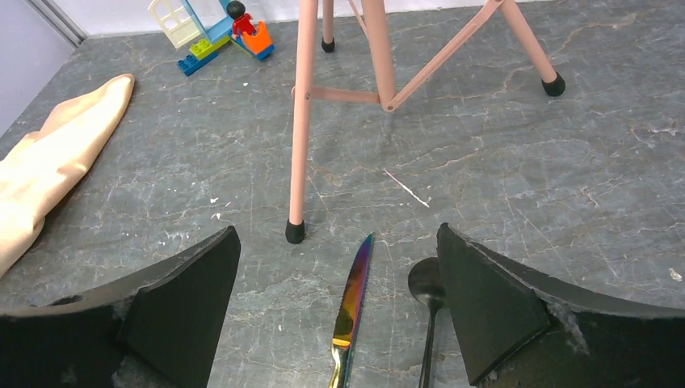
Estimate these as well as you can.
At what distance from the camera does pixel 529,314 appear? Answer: 7.8 centimeters
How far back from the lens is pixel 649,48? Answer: 39.1 centimeters
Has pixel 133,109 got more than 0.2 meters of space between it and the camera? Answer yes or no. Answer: yes
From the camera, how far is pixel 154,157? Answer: 49.4 centimeters
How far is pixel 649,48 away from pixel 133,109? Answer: 70.8 centimeters
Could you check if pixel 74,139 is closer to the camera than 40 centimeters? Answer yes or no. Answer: no
